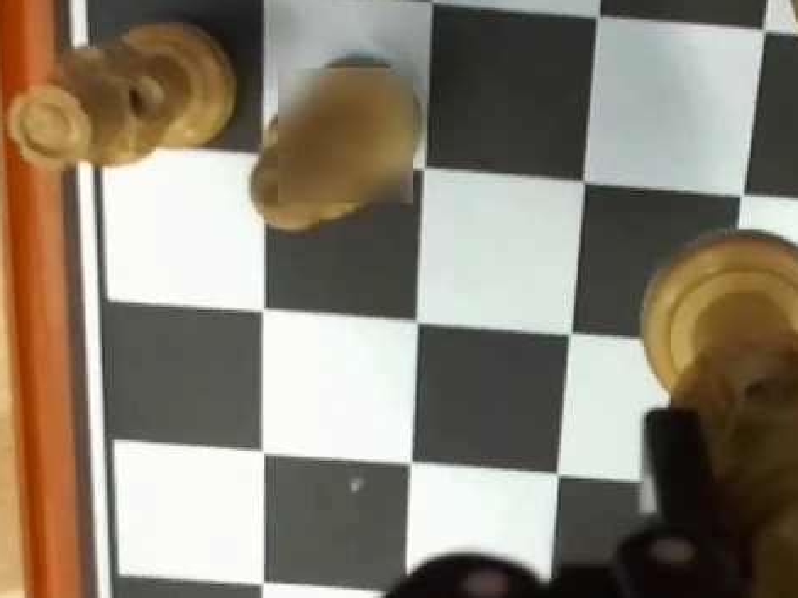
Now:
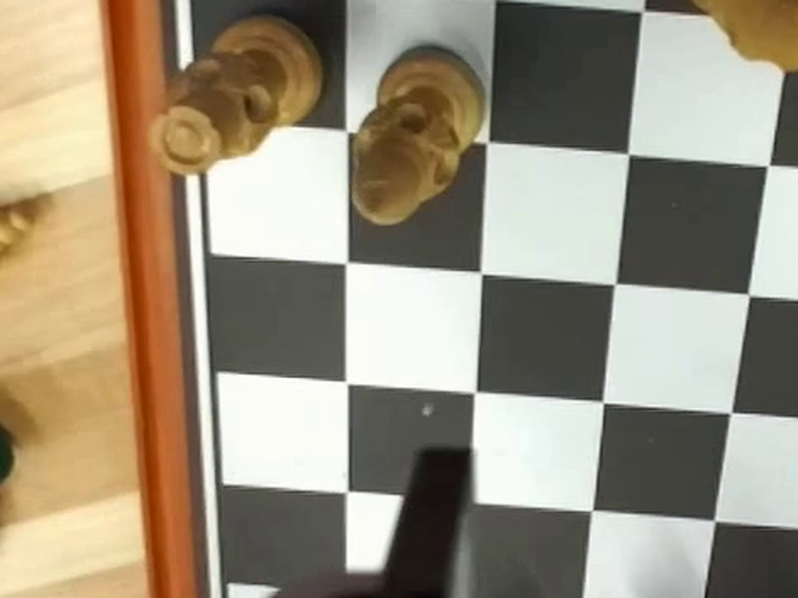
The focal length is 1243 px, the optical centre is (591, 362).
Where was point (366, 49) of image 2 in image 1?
[286, 62]
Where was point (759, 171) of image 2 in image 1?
[732, 202]
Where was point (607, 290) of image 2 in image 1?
[561, 341]
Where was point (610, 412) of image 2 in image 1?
[566, 486]
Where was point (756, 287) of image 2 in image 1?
hidden
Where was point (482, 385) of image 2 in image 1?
[418, 454]
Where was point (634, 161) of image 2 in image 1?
[590, 190]
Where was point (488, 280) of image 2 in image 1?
[425, 329]
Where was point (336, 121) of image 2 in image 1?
[250, 143]
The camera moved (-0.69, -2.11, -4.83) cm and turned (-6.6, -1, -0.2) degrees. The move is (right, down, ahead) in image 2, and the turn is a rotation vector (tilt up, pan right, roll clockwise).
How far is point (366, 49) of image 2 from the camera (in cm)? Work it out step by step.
Match in image 1: (286, 62)
Lens distortion: small
Without the rotation = (286, 62) rotated by (6.6, 1, 0.2) degrees = (300, -94)
Parallax in y = -94 − 49 = -143 px
Pixels from centre = -94 − 362 = -456 px
Depth = (focal length × move down − pixels from centre × move ahead) / parallax = (1243 × (-2.11) − (-456) × (-4.83)) / (-143) = (-2622.73 − 2202.48) / (-143) = -4825.21 / (-143) = 33.7 cm
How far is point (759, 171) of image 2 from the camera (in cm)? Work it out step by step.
Match in image 1: (732, 202)
Lens distortion: small
Without the rotation = (732, 202) rotated by (6.6, 1, 0.2) degrees = (758, 54)
Parallax in y = 54 − 171 = -117 px
Pixels from centre = 54 − 362 = -308 px
Depth = (focal length × move down − pixels from centre × move ahead) / parallax = (1243 × (-2.11) − (-308) × (-4.83)) / (-117) = (-2622.73 − 1487.64) / (-117) = -4110.37 / (-117) = 35.1 cm
